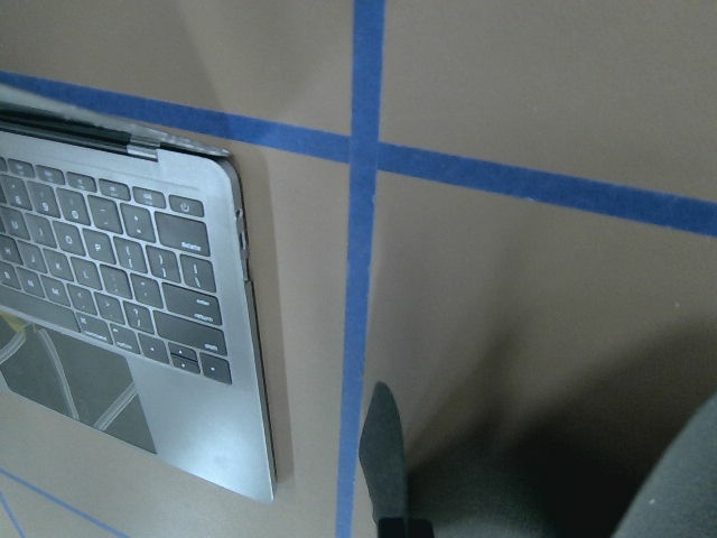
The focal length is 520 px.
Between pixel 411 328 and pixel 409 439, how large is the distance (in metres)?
0.07

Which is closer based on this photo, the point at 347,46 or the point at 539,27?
the point at 539,27

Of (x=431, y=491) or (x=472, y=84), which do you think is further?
(x=431, y=491)

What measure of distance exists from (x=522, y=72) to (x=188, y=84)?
0.385 ft

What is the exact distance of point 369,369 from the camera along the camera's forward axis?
0.23 metres

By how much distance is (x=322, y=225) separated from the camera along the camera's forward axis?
0.646 feet

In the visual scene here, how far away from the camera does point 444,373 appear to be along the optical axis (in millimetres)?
210

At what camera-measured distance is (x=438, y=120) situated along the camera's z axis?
6.26 inches

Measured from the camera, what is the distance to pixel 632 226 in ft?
0.50

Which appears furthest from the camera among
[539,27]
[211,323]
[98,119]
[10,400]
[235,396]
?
[10,400]

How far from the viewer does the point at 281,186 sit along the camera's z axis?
19.5 cm

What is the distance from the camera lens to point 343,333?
221mm

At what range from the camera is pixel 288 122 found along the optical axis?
18.0cm

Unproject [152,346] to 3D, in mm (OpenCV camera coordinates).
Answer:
(-107, 41, 268)

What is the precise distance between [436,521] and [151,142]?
0.713 feet

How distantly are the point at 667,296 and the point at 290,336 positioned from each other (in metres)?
0.15

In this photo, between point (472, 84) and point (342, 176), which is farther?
point (342, 176)

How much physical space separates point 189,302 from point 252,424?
75mm

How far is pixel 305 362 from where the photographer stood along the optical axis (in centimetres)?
24.1

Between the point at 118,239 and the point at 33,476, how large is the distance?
36.3 cm

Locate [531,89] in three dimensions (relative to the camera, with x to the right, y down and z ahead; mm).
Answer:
(48, -50, 144)

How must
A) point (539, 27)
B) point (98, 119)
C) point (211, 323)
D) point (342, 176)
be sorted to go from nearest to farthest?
point (539, 27), point (342, 176), point (98, 119), point (211, 323)

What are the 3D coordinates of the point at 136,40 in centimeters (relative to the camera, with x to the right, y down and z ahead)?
(-8.1, -8.3, 18.8)
